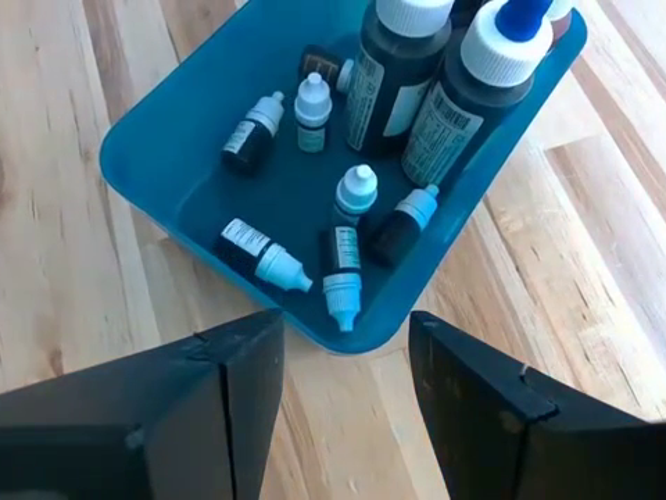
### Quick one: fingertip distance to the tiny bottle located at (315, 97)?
0.129 m

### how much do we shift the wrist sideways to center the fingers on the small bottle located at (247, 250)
Left: 0.038 m

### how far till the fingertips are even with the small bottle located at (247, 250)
0.092 m

